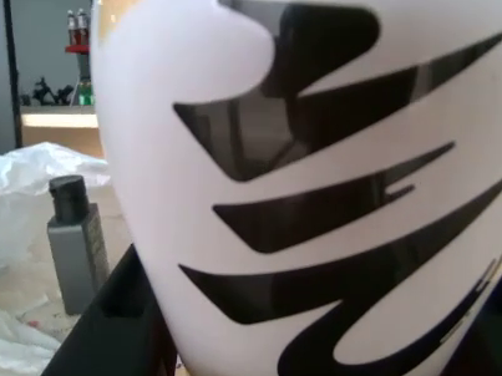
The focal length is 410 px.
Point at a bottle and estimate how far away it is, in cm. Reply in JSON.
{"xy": [75, 223], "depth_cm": 39.7}
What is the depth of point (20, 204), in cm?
46.0
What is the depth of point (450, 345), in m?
0.07
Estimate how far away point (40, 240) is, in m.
0.48
